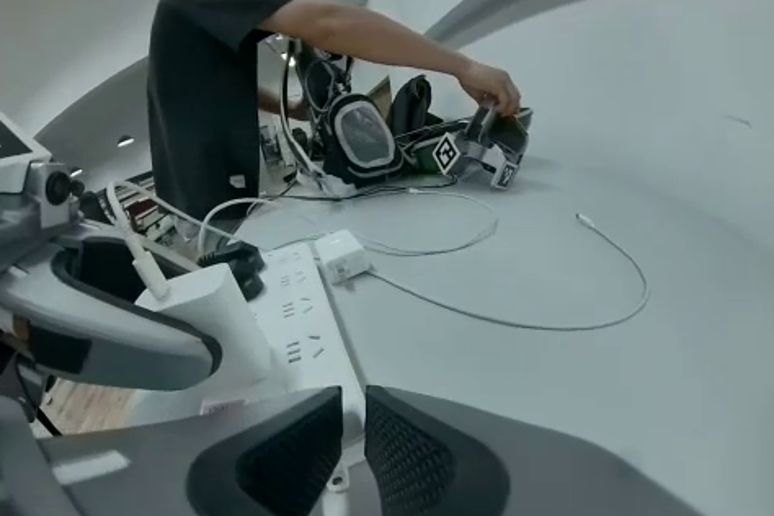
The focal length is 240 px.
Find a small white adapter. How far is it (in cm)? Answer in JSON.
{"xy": [343, 257], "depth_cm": 24.5}
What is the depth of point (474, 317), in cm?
18.9
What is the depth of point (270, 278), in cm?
22.7
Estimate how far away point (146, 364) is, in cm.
7.3
